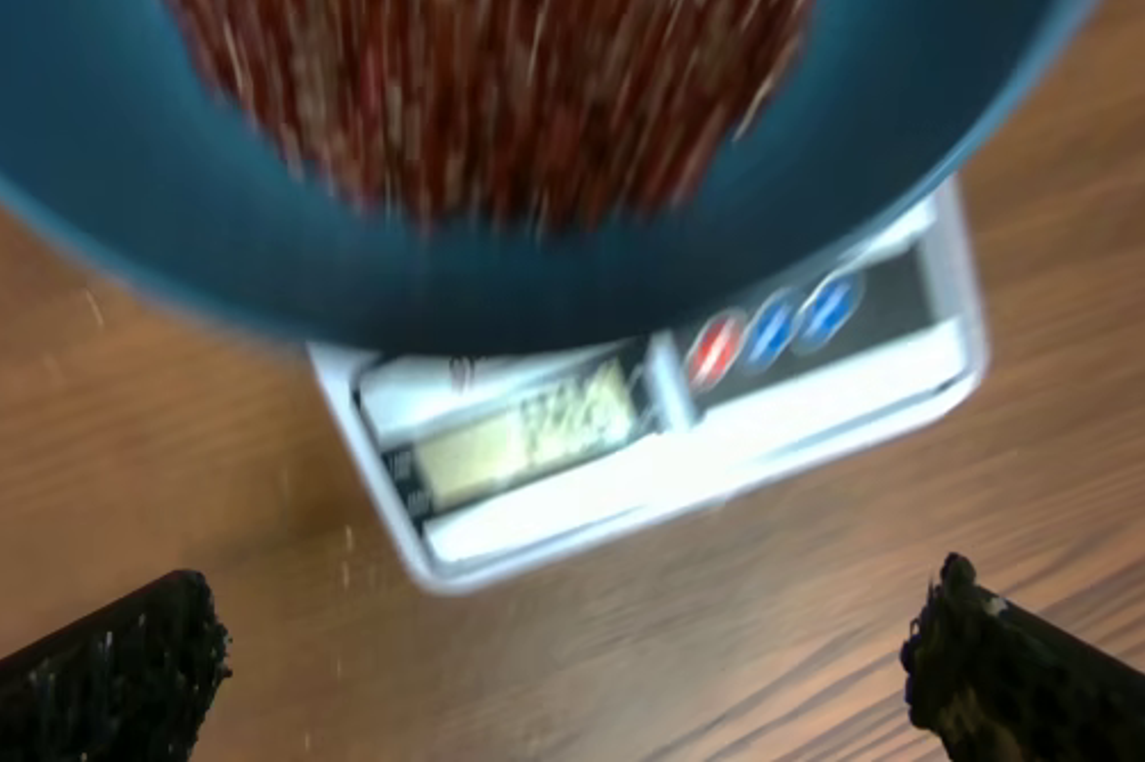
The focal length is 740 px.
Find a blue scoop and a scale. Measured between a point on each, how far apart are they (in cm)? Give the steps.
Blue scoop: pixel (14, 35), depth ~ 10.0 cm
Scale: pixel (530, 455), depth ~ 18.0 cm
Difference in the image plane ~ 9.4 cm
Depth difference = 18.0 - 10.0 = 8.0 cm
Distance = sqrt(difference in the image plane**2 + depth difference**2) = sqrt(9.4**2 + 8.0**2) = 12.3 cm
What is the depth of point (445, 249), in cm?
13.0
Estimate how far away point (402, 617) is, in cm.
20.3
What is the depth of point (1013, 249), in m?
0.19
